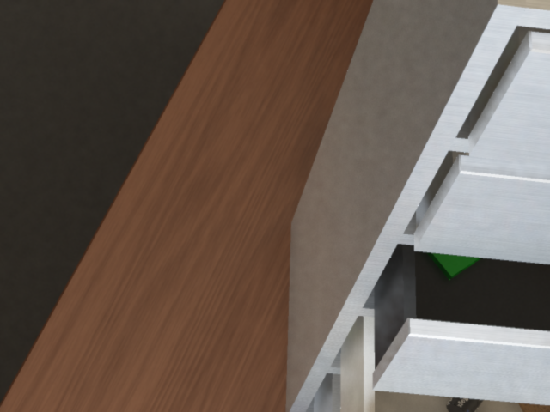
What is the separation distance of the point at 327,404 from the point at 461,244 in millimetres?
306

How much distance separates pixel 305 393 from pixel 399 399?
9.4 centimetres

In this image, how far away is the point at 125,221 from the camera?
117.3 centimetres

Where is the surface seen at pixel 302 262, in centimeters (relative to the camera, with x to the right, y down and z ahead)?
(2.4, 4.9, 110.6)

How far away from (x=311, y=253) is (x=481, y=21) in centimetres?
47.3

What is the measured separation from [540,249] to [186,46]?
1.514m

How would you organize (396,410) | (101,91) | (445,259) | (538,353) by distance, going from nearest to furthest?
(538,353)
(445,259)
(396,410)
(101,91)

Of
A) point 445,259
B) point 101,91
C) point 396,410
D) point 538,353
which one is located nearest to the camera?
point 538,353

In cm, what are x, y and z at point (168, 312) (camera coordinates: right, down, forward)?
(-9.6, 9.5, 113.8)

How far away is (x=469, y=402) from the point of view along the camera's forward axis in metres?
0.974

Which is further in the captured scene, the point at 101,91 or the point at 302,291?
the point at 101,91

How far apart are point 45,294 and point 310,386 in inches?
39.71

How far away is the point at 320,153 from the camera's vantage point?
1.067 metres

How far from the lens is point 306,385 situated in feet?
3.390

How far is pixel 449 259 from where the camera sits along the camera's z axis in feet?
2.992

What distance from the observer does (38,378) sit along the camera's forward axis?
1.091 m

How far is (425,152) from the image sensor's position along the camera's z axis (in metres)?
0.702

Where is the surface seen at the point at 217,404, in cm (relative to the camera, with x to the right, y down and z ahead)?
(-5.0, 17.3, 110.5)

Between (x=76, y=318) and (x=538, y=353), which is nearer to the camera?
(x=538, y=353)

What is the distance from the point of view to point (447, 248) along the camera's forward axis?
30.71 inches

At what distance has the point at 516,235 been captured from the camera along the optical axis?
0.762m

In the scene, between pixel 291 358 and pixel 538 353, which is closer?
pixel 538 353

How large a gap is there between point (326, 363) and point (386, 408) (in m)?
0.058
